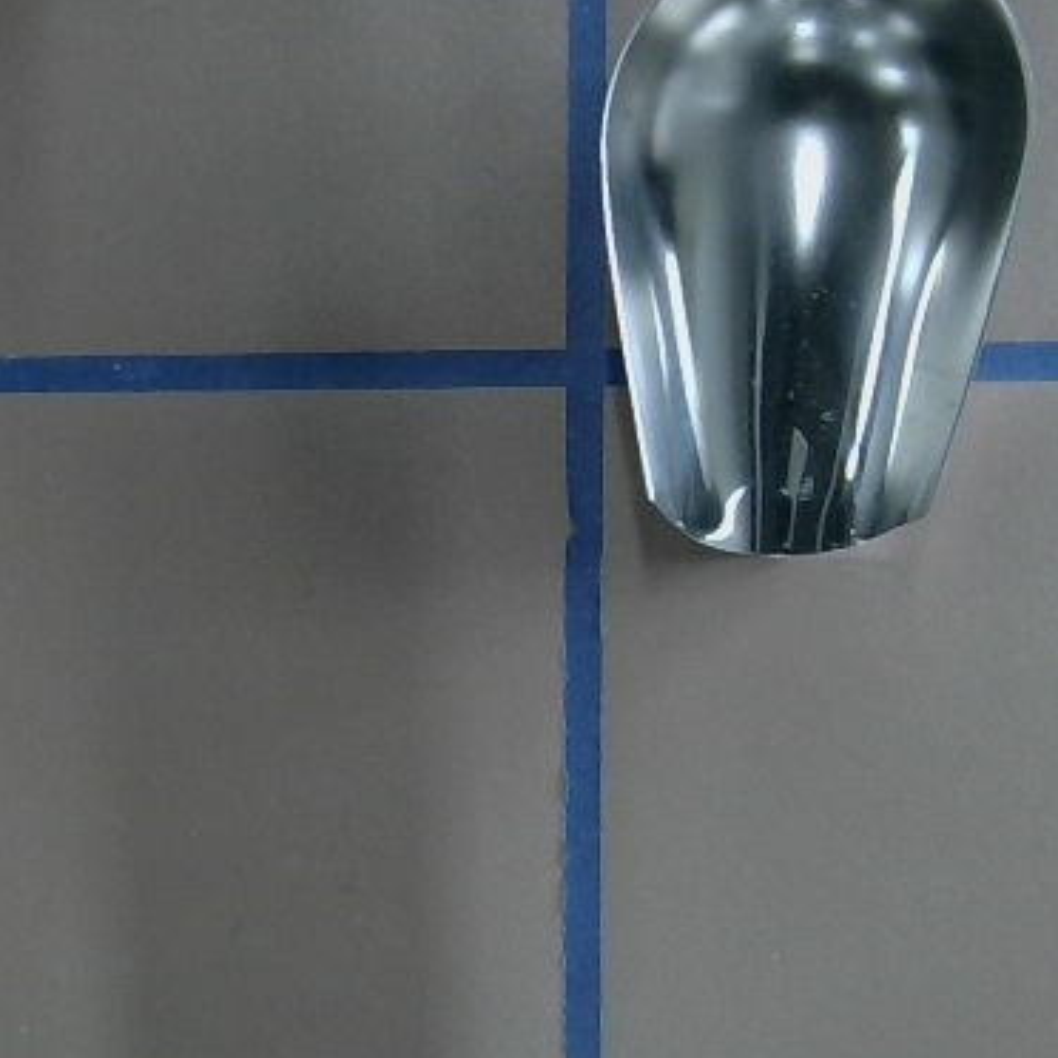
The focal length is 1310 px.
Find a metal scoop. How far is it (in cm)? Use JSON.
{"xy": [814, 115], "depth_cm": 31.0}
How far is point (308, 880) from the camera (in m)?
0.355
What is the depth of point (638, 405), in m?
0.323
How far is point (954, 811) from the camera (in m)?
0.340
